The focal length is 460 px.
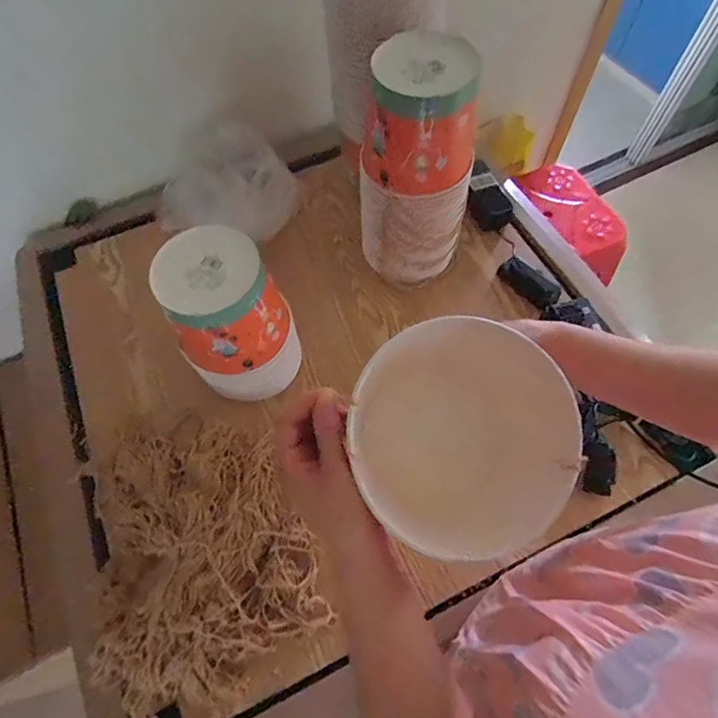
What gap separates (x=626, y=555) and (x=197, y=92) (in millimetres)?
894

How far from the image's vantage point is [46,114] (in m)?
0.821

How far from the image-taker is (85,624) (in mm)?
579

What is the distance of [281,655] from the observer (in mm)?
560

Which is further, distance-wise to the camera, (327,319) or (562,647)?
(327,319)

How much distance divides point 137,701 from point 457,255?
769mm

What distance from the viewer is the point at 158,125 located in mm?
833

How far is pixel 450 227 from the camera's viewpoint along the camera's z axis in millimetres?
715

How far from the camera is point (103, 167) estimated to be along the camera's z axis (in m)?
0.889

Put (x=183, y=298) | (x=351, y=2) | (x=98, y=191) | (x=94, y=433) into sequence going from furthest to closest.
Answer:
(x=98, y=191) → (x=94, y=433) → (x=351, y=2) → (x=183, y=298)

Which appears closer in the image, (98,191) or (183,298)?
(183,298)

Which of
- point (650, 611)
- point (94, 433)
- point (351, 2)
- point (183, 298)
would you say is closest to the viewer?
point (650, 611)

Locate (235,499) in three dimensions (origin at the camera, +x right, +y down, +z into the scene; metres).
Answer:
(-0.161, 0.182, 0.600)

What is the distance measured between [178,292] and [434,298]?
0.427 m

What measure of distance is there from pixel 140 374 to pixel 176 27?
0.552 metres

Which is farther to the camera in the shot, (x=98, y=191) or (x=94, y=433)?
(x=98, y=191)

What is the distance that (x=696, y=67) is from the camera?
1761 mm

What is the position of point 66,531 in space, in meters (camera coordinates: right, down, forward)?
(-0.403, 0.238, 0.636)

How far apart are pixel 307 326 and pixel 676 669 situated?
24.77 inches

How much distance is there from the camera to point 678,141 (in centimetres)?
202.3

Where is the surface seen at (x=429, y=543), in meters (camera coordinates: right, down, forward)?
(0.047, 0.124, 0.310)

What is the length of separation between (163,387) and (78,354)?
0.172 meters

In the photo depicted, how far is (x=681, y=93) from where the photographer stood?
1.846 m
